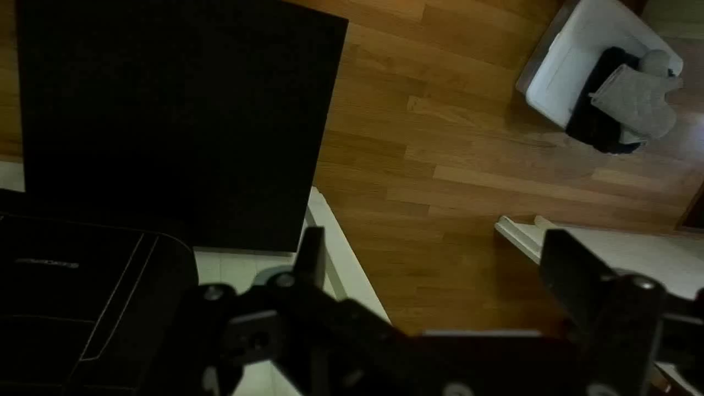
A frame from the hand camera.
Operator: Who's farther from the camera here, pixel (x=400, y=233) or pixel (x=232, y=227)? Return JSON.
Robot: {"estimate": "pixel (x=400, y=233)"}
Operator: Could you check which is nearer to the camera, pixel (x=355, y=179) or pixel (x=406, y=265)? Return JSON.
Robot: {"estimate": "pixel (x=355, y=179)"}
Operator: Pixel (x=276, y=246) from pixel (x=286, y=50), distance (metres)? Return JSON.
Robot: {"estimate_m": 0.45}
Operator: Depth-wise, which is further back, pixel (x=286, y=50) or pixel (x=372, y=105)? Return JSON.
Robot: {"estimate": "pixel (x=372, y=105)"}
Operator: Checking: how far is pixel (x=276, y=246) from my camera right now (metres)? Return JSON.
Robot: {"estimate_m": 0.98}
Operator: Between pixel (x=372, y=105) and pixel (x=406, y=265), what's the distance (metres)? Return JSON.
Robot: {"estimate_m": 0.77}
Operator: Length of the straight line joining pixel (x=355, y=179) and pixel (x=400, y=233) (metres)? Return JSON.
Robot: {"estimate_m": 0.35}
